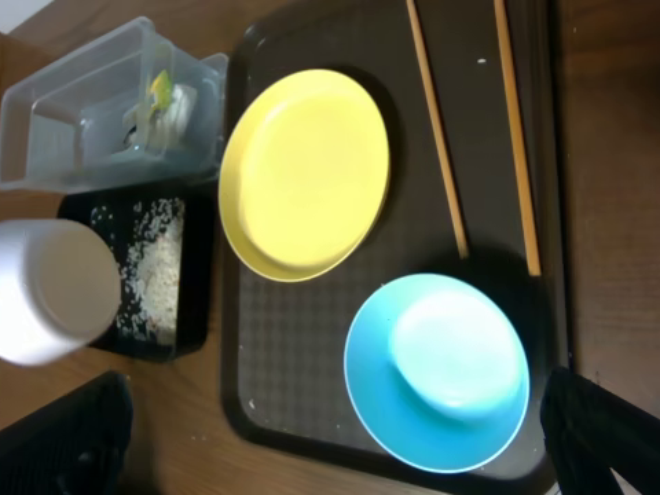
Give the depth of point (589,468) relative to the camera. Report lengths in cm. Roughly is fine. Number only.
7
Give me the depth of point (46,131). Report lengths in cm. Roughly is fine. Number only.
59
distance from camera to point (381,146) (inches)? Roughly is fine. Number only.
14
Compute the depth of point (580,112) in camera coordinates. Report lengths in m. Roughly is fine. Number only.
0.28
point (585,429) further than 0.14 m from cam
no
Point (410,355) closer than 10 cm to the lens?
no
